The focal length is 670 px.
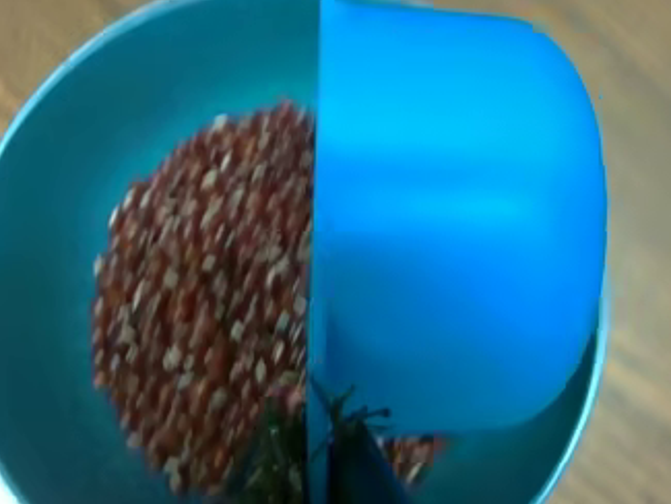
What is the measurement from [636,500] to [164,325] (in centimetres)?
19.1

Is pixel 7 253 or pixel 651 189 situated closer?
pixel 7 253

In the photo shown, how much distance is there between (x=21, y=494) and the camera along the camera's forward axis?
0.168 meters

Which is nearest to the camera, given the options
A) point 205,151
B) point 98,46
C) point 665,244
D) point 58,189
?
point 98,46

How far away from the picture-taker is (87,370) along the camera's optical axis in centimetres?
21.8

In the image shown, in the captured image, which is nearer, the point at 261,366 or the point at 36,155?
the point at 36,155

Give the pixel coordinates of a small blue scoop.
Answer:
(449,228)

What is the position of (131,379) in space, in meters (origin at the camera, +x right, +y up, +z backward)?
(-0.066, -0.041, -0.219)

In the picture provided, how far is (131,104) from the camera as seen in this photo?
20.8 centimetres

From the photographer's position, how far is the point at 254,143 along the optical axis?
0.753 ft

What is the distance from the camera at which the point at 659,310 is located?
0.897 ft

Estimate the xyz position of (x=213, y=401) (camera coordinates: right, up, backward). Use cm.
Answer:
(-3.9, -4.7, -21.7)

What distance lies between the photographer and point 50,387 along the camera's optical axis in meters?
0.199

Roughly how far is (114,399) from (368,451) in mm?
158

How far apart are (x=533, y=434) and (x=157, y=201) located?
0.456ft

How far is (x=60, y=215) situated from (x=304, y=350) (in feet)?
0.289

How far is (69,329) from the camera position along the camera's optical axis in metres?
0.215

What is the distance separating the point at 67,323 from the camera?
215 millimetres
